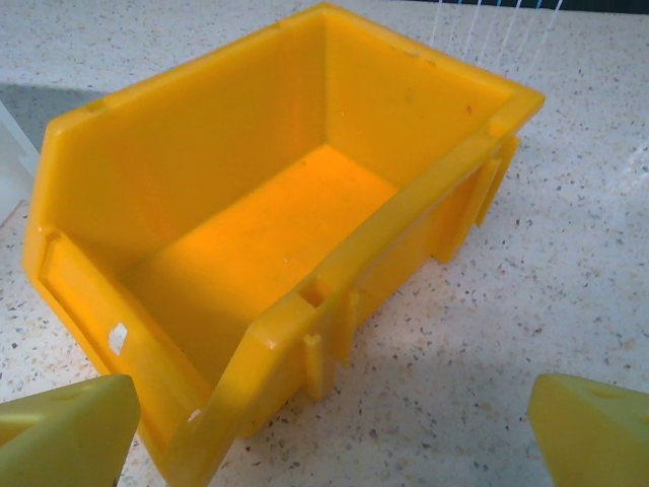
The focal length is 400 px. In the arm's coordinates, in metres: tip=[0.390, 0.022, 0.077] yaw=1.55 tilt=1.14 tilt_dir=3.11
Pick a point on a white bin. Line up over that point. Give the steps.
White bin: at (10, 162)
Where the gripper would land: (327, 456)
Error right in the image ~ -0.164 m
Error up in the image ~ 0.130 m
Image right, in the arm's axes = (cos(yaw), sin(yaw)) = (cos(1.55), sin(1.55)) = (0.021, 1.000)
Image up, in the arm's axes = (-sin(yaw), cos(yaw)) = (-1.000, 0.021)
Move = error right * image right + error up * image up = -0.164 * (0.021, 1.000) + 0.130 * (-1.000, 0.021) = (-0.133, -0.161) m
Goal = tip + move = (0.390, 0.022) + (-0.133, -0.161) = (0.257, -0.139) m
Length of the move = sqrt((-0.133)**2 + (-0.161)**2) = 0.209 m
Already lined up (within 0.02 m)? 0.209 >= 0.02, so no
